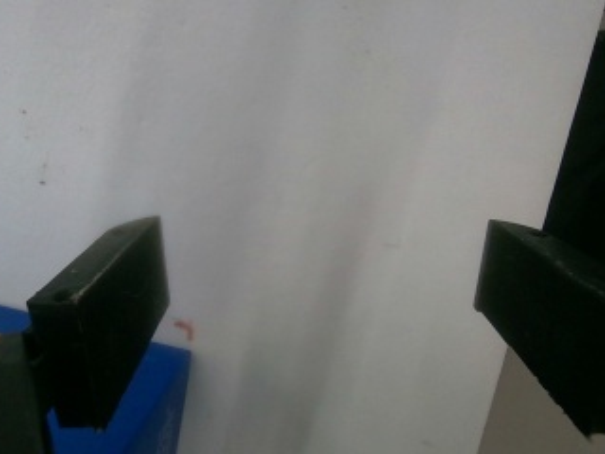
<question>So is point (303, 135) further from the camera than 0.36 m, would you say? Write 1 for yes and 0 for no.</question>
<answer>0</answer>
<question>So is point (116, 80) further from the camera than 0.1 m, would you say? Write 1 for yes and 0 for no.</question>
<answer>1</answer>
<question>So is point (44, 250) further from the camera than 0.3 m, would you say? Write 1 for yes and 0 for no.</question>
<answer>0</answer>
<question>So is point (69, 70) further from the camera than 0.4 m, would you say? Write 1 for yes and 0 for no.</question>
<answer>0</answer>
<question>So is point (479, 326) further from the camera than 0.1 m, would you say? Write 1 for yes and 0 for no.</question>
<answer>1</answer>
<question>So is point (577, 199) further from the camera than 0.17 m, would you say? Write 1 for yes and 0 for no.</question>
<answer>1</answer>
